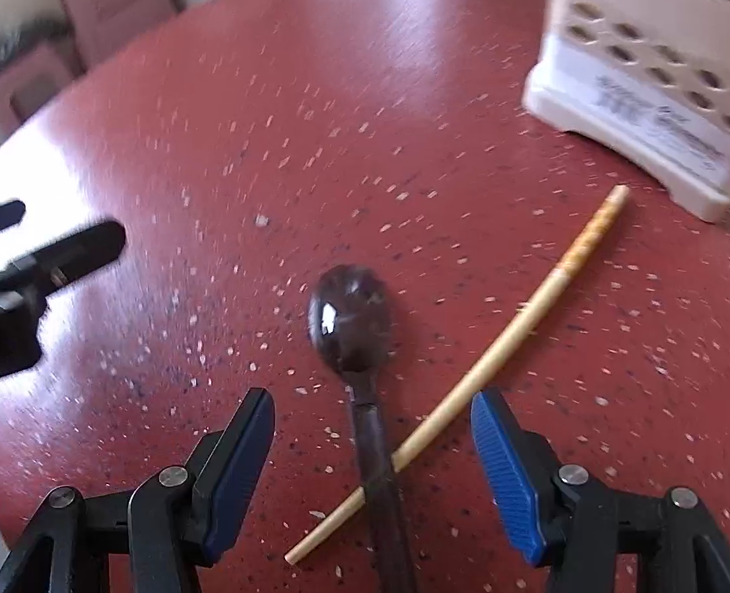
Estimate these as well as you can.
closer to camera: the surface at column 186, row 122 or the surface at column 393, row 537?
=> The surface at column 393, row 537.
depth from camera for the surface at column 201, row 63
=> About 28.9 cm.
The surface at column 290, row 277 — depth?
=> About 17.5 cm.
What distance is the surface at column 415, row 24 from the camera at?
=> About 29.6 cm.
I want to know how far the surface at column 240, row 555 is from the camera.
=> About 12.0 cm.
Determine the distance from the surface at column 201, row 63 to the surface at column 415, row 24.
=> About 18.9 cm.
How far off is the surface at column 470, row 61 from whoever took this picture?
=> About 25.9 cm.
